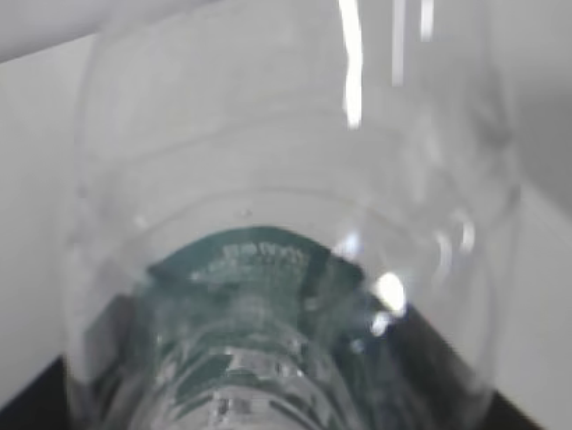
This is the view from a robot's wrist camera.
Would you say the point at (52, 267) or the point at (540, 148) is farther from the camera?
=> the point at (540, 148)
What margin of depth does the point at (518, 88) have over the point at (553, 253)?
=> 5.0 cm
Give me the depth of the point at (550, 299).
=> 28.6 cm
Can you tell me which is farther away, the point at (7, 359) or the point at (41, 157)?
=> the point at (41, 157)
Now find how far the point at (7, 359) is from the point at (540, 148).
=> 24.8 cm
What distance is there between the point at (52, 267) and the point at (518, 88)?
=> 23.8 cm
